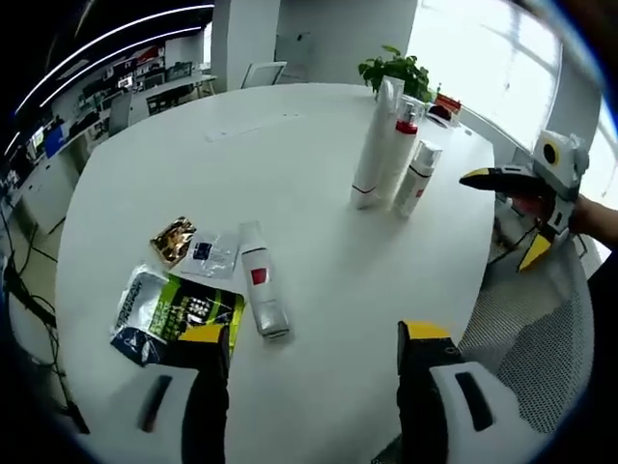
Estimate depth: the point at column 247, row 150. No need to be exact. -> 38 centimeters
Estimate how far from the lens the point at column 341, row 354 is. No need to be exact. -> 16 centimeters
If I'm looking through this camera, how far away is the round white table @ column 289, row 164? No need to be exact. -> 35 centimeters
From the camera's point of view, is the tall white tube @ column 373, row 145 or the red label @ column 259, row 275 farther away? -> The tall white tube
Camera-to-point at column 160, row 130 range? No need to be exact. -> 47 centimeters
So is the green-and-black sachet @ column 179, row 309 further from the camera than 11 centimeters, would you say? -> Yes
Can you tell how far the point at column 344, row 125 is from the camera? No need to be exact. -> 53 centimeters
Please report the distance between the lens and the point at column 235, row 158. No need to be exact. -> 36 centimeters
